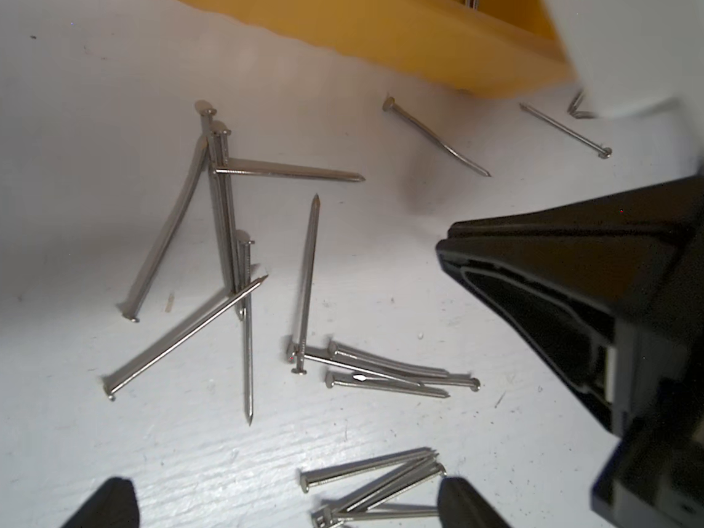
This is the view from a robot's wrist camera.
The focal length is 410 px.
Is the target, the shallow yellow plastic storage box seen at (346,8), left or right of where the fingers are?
right
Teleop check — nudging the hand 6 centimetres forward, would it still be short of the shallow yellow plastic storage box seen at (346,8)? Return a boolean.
true
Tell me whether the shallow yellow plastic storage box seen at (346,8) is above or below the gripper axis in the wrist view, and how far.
up by 9.7 centimetres
